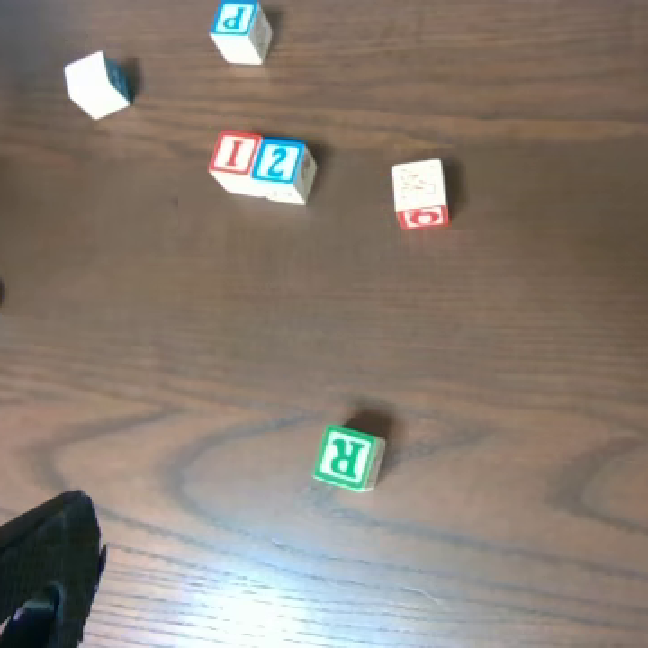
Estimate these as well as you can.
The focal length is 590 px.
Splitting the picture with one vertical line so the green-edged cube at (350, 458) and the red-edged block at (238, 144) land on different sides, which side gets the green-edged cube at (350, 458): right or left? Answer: Right
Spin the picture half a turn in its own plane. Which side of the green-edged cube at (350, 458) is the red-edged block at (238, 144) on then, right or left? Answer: Right
